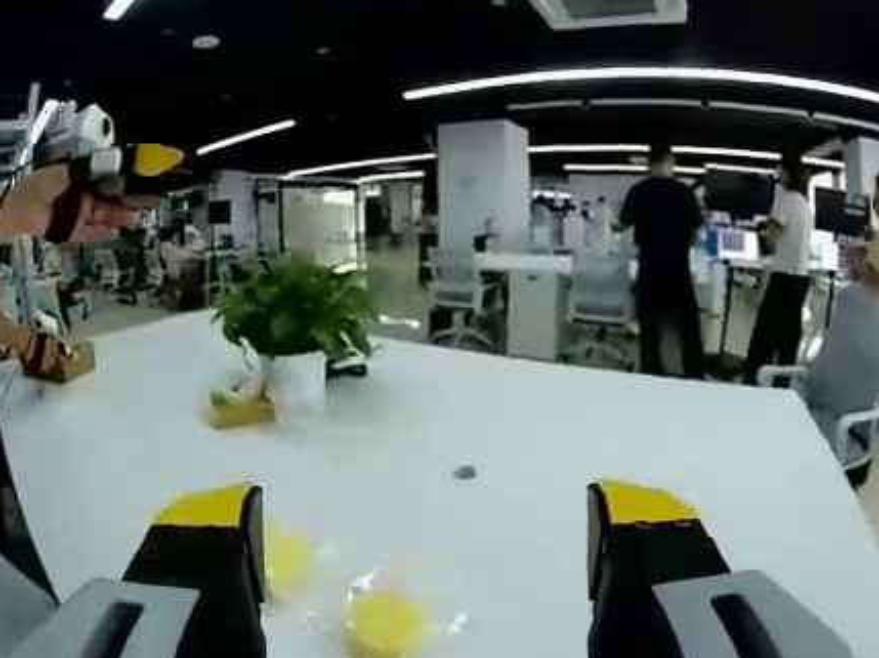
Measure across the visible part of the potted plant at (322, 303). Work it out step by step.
Physical span ≈ 28.4 cm
Endpoints: (256, 351), (359, 278)
Apparent span = √((359 − 256)² + (351 − 278)²) = 126 px
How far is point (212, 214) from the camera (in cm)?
556.1
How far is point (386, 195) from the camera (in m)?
5.925
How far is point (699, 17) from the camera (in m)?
2.215
